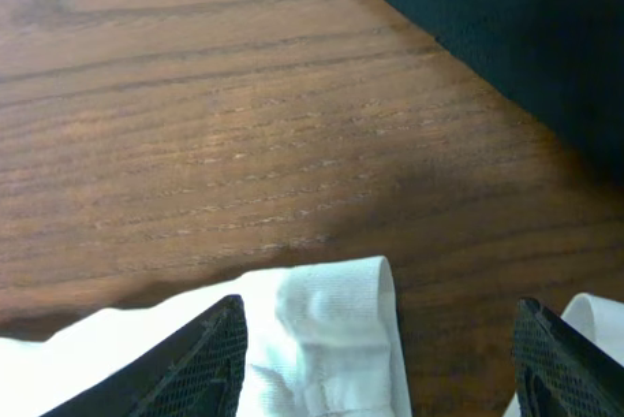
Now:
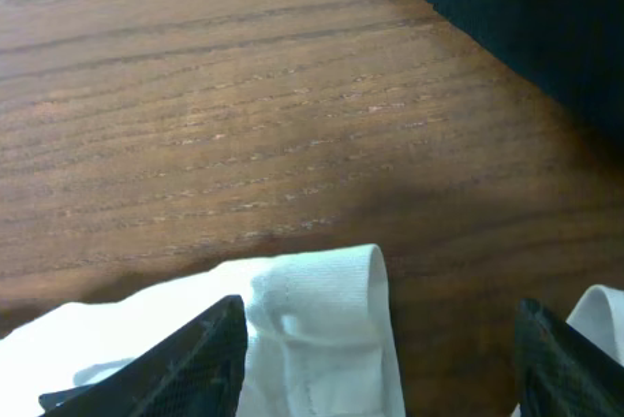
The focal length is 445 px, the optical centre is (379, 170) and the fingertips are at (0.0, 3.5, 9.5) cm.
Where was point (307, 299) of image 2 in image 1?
[323, 305]
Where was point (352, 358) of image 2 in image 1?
[363, 359]
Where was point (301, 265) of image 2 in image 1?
[317, 275]
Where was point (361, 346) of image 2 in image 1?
[371, 348]
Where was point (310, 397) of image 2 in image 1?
[325, 394]
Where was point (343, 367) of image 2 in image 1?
[354, 366]
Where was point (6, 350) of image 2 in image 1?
[46, 352]
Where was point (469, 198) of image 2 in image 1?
[468, 214]
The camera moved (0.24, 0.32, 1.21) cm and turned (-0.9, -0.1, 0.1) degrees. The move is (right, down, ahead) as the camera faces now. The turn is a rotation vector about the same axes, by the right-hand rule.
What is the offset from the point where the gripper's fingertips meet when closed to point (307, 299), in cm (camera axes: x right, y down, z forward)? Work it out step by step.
Same point in image 1: (323, 305)
Lens distortion: small
Corrected for the turn = (323, 305) rotated by (0.9, 0.1, -0.1) degrees = (324, 297)
Shift in x = 324 - 307 = 17 px
Pixels from centre = 324 - 379 = -55 px
Depth = (focal length * move right - pixels from centre * move ahead) / shift = (445 * 0.24 - (-55) * 1.21) / 17 = (106.8 - (-66.55)) / 17 = 173.35 / 17 = 10.2 cm
Right of the camera = (x - centre x) * depth / focal length = (307 - 379) * 10.2 / 445 = -1.7 cm
Down from the camera = (y - centre y) * depth / focal length = (299 - 170) * 10.2 / 445 = 3.0 cm
Offset = (right, down, depth) - fingertips = (-1.7, 3.0, 10.2) - (0.0, 3.5, 9.5) = (-1.7, -0.5, 0.7) cm
If I closed now, would that point be between the fingertips? maybe
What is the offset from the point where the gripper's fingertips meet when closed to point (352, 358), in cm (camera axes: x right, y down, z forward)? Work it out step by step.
Same point in image 1: (363, 359)
Lens distortion: small
Corrected for the turn = (363, 359) rotated by (0.9, 0.1, -0.1) degrees = (364, 351)
Shift in x = 364 - 352 = 12 px
Pixels from centre = 364 - 379 = -15 px
Depth = (focal length * move right - pixels from centre * move ahead) / shift = (445 * 0.24 - (-15) * 1.21) / 12 = (106.8 - (-18.15)) / 12 = 124.95 / 12 = 10.4 cm
Right of the camera = (x - centre x) * depth / focal length = (352 - 379) * 10.4 / 445 = -0.6 cm
Down from the camera = (y - centre y) * depth / focal length = (358 - 170) * 10.4 / 445 = 4.4 cm
Offset = (right, down, depth) - fingertips = (-0.6, 4.4, 10.4) - (0.0, 3.5, 9.5) = (-0.6, 0.9, 0.9) cm
If I closed now, would that point be between the fingertips? maybe
